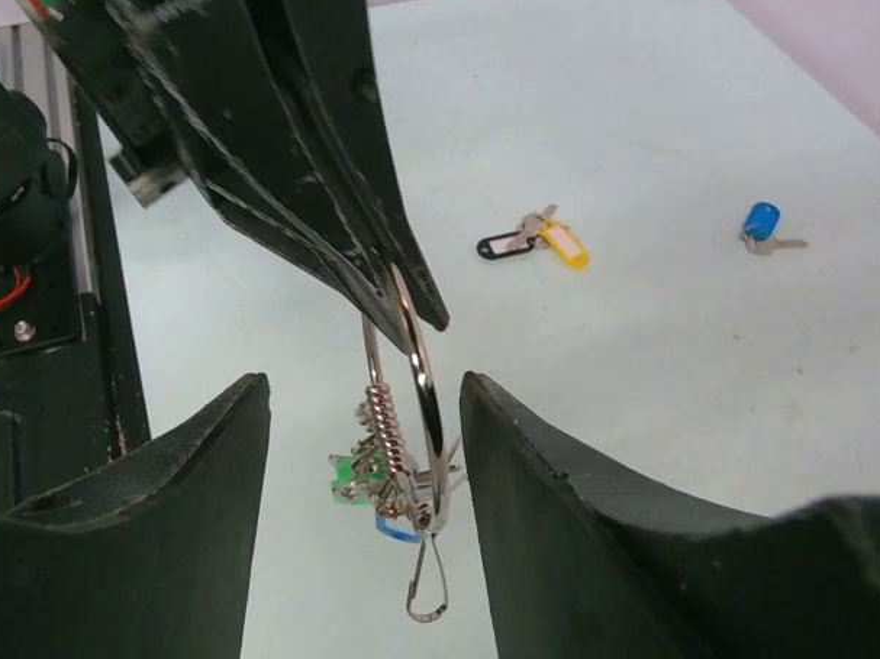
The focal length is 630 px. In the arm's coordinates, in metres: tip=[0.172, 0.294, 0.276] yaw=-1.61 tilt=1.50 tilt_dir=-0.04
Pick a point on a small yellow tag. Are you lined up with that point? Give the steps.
Small yellow tag: at (555, 235)
Where the gripper would land if lowered vertically: (356, 600)
Gap right in the picture ≈ 0.158 m
Gap up in the picture ≈ 0.273 m
Picture right, in the arm's axes = (cos(yaw), sin(yaw)) = (cos(-1.61), sin(-1.61)) = (-0.039, -0.999)
Picture up, in the arm's axes = (-sin(yaw), cos(yaw)) = (0.999, -0.039)
Move = gap right × picture right + gap up × picture up = 0.158 × (-0.039, -0.999) + 0.273 × (0.999, -0.039) = (0.267, -0.168) m
Goal = tip + move = (0.172, 0.294) + (0.267, -0.168) = (0.439, 0.126) m
Length of the move = √(0.267² + (-0.168)²) = 0.315 m
Lined up (within 0.02 m)? 0.315 ≥ 0.02, so no
